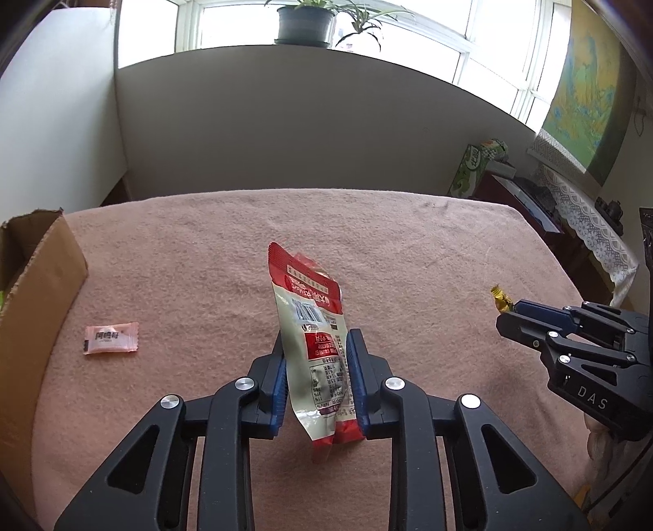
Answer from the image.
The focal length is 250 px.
**how far past the point at (318, 466) is the point at (233, 230), depth-wise
Roughly is fine.**
About 11 cm

**distance camera the pink tablecloth at (203, 244)
Roughly is fine.**
About 19 cm

**Tell me how far it is between the pink tablecloth at (203, 244) and the point at (318, 466). Roughly is fine.**
About 18 cm

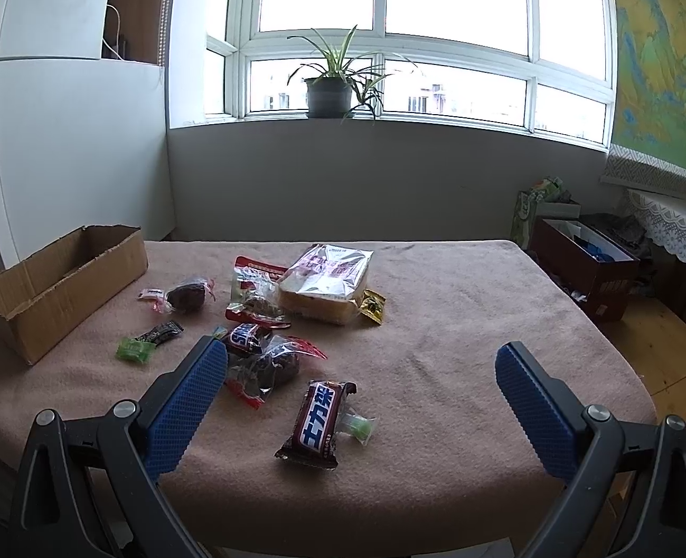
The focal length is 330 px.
**distance camera the bread pack at (327, 279)
Roughly is fine.**
About 34 cm

**Tell me how far it is between the pink cloth at (463, 311) and the dark red box at (587, 269). Roughly is fine.**
About 51 cm

